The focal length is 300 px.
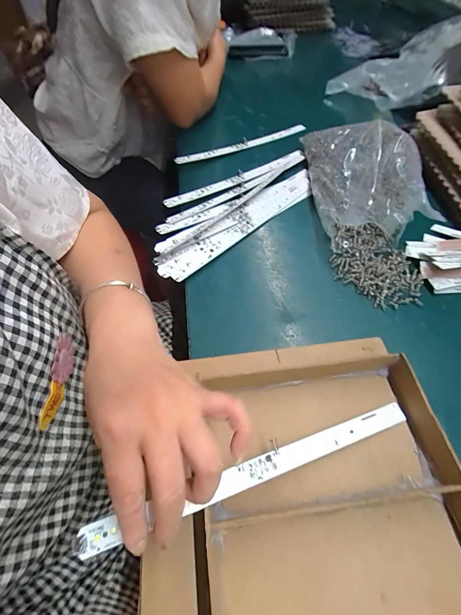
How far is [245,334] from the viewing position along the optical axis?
1.128 feet

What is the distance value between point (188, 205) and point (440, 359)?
1.280 feet

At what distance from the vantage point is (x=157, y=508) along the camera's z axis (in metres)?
0.173

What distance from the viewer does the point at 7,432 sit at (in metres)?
0.188

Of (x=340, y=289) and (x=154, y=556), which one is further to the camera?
(x=340, y=289)

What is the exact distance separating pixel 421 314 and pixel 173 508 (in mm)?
332

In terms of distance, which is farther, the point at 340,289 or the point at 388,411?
the point at 340,289

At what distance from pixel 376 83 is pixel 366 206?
1.344 feet

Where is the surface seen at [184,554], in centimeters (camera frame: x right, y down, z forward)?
(-3.6, 19.2, 23.0)

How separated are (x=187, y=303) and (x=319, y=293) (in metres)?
0.167

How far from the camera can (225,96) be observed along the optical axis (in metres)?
0.652

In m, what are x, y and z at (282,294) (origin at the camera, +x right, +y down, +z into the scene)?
(0.065, -0.016, 0.374)

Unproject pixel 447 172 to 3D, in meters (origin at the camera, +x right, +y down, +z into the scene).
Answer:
(0.328, -0.204, 0.447)

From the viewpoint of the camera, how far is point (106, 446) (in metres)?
0.170

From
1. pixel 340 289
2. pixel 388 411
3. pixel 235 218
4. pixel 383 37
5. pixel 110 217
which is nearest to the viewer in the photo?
pixel 388 411

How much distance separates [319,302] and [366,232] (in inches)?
5.56

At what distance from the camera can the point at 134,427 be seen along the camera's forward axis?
0.565 feet

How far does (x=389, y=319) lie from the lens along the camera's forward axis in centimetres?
34.9

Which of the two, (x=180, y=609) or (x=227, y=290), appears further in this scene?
(x=227, y=290)

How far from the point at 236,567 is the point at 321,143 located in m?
0.556

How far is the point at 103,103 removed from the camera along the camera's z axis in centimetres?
56.7

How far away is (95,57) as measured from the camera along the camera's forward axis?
1.580 feet

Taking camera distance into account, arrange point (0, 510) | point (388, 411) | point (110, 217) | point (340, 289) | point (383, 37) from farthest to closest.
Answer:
1. point (383, 37)
2. point (340, 289)
3. point (110, 217)
4. point (388, 411)
5. point (0, 510)
